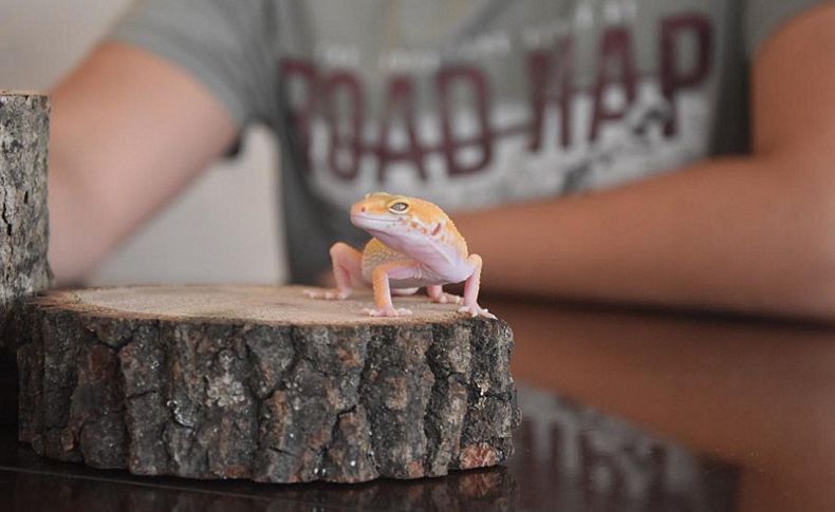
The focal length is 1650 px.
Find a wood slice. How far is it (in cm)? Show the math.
Location: (263, 383)
Edges: (22, 371), (513, 396)
Size in the image = sqrt((513 - 22)**2 + (396 - 371)**2) = 492 px
Physical size ~ 11.5 cm
Distance = focal length * physical size / size in the image = 1650 * 11.5 / 492 = 38.6 cm
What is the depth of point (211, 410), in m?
0.381
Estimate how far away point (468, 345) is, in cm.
39.7
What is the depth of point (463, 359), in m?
0.396
